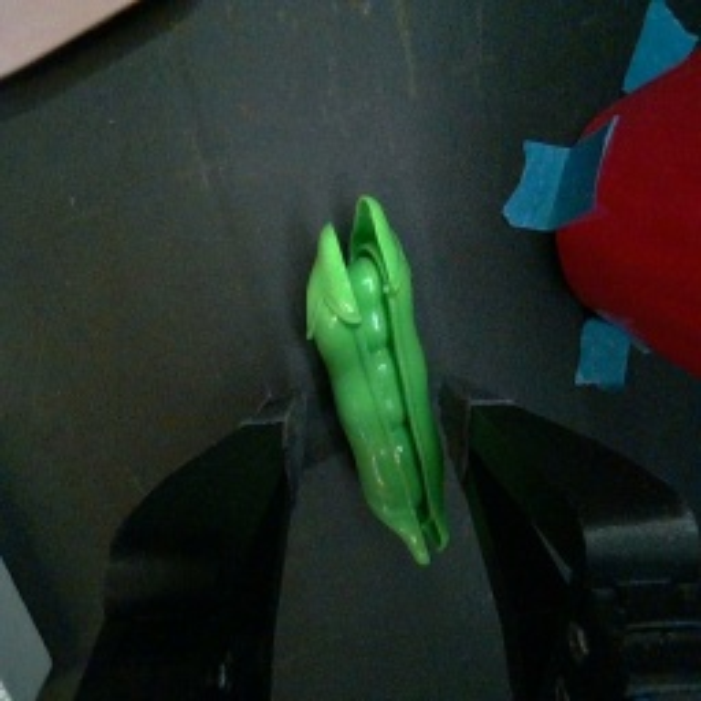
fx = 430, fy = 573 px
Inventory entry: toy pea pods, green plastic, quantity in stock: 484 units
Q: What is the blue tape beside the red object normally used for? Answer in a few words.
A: Holding or masking things
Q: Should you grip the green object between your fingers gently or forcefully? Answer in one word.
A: Gently
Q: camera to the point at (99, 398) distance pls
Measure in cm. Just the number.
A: 14.5
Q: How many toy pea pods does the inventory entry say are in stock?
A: The inventory entry lists 484 units in stock.
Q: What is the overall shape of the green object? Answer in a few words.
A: Long with tapered ends
